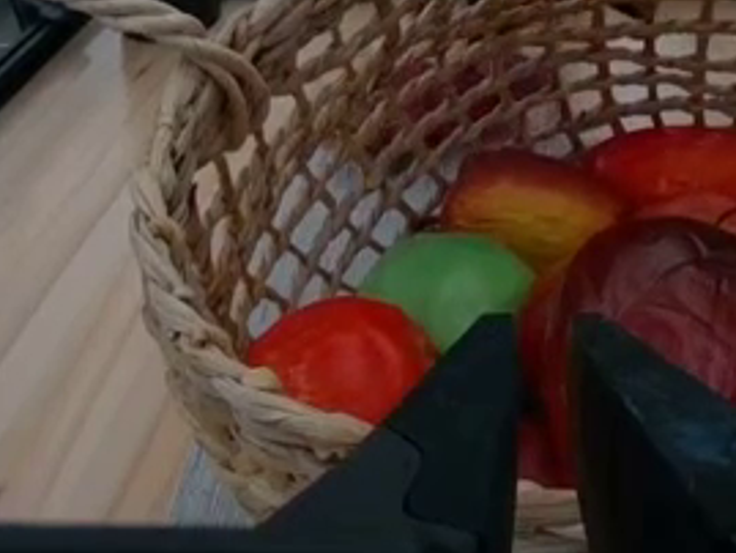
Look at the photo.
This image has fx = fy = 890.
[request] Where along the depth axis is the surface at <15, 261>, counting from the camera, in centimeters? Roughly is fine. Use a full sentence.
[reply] The camera's distance to the surface at <15, 261> comes out to 51 cm.
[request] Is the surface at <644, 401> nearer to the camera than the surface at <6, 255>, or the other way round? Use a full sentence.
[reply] Of the surface at <6, 255> and the surface at <644, 401>, the one in front from the camera's view is the surface at <644, 401>.
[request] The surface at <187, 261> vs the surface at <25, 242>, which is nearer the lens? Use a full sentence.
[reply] Between the surface at <187, 261> and the surface at <25, 242>, the one more in the foreground is the surface at <187, 261>.
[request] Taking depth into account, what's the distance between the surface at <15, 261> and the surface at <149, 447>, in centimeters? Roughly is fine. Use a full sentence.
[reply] A straight line from the surface at <15, 261> to the surface at <149, 447> would be 17 cm long.
